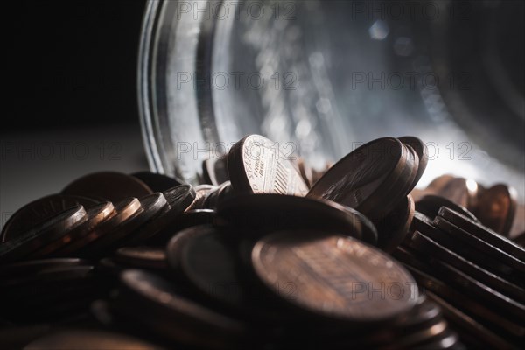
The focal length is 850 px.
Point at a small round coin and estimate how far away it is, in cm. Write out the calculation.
Pixel: (333, 275)
Edges: (253, 252), (416, 299)
Apparent size = sqrt((416 - 253)^2 + (299 - 252)^2) = 170 px
Physical size: about 1.9 cm
Depth = focal length * physical size / apparent size = 850 * 1.9 / 170 = 9.5 cm
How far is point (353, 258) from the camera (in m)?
0.10
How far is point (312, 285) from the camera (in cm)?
9.4
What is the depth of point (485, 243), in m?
0.11
